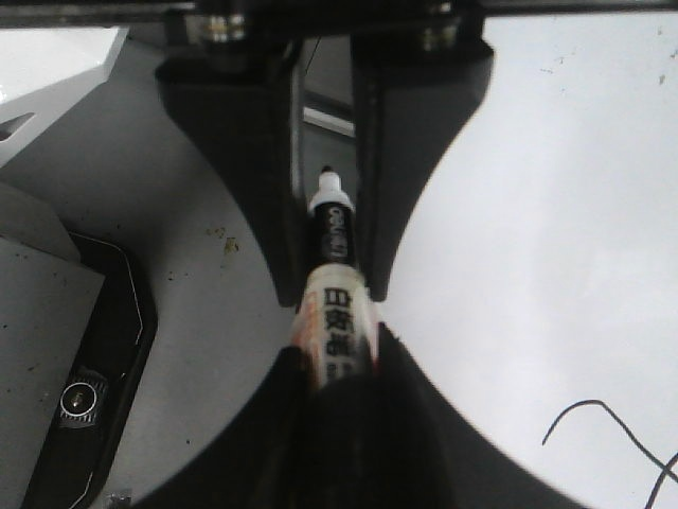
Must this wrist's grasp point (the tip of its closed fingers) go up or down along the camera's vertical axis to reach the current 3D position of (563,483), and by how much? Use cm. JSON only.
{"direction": "down", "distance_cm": 10.4}

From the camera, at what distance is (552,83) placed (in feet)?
1.314

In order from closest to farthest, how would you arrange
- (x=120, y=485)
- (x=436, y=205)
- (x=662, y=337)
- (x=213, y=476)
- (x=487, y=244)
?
(x=213, y=476) → (x=662, y=337) → (x=487, y=244) → (x=436, y=205) → (x=120, y=485)

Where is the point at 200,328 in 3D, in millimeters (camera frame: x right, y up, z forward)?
(-273, -174, 1058)

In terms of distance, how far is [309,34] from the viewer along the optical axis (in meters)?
0.097

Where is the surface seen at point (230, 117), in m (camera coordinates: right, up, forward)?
(-0.021, 0.025, 0.103)

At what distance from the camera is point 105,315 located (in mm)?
900

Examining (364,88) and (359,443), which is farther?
(364,88)

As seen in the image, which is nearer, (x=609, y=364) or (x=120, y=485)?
(x=609, y=364)

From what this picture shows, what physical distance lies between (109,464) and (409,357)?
3.306 ft

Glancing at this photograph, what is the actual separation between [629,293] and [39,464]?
2.745ft

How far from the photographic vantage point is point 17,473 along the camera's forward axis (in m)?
0.708

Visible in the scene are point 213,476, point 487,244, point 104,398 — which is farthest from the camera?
point 104,398

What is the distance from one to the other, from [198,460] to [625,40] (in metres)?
0.411

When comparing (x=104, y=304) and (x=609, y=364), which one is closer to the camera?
(x=609, y=364)

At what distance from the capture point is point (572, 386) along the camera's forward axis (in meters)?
0.313

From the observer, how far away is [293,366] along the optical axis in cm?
10.4

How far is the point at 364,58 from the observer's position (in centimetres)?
10.1

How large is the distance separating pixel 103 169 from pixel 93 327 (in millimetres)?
359

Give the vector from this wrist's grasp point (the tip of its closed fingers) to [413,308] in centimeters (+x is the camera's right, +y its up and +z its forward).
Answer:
(5.9, -2.0, 29.6)

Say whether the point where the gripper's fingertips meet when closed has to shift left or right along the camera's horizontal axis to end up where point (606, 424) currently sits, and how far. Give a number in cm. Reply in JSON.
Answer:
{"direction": "right", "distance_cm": 14.8}

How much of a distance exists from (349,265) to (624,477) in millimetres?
237

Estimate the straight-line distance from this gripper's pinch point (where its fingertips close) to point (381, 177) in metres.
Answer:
0.047

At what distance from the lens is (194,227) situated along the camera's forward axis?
111.0 cm

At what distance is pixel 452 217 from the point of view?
41.9 centimetres

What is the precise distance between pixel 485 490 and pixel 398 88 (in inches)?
2.69

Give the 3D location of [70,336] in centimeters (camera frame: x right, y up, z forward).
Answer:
(-39.4, -14.0, 78.2)
